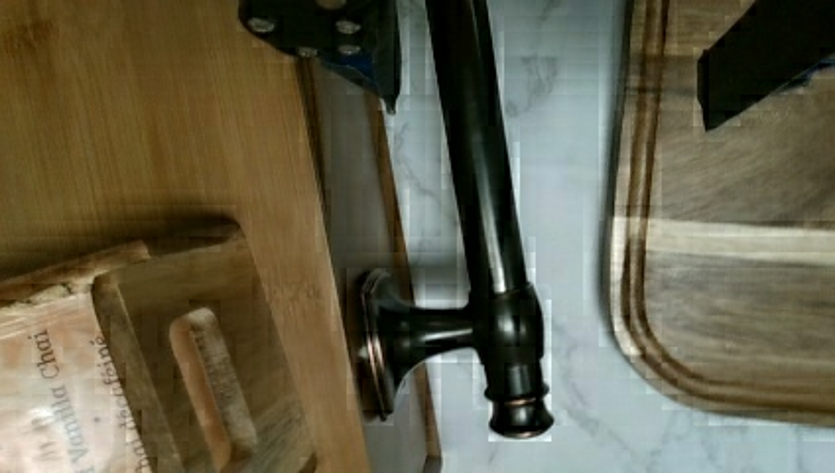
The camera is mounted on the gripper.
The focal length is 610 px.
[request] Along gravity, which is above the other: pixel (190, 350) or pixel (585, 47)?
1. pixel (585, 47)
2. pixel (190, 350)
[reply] 2. pixel (190, 350)
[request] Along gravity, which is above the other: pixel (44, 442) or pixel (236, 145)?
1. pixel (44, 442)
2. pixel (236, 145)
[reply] 1. pixel (44, 442)
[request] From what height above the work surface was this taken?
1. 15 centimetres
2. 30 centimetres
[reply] 2. 30 centimetres
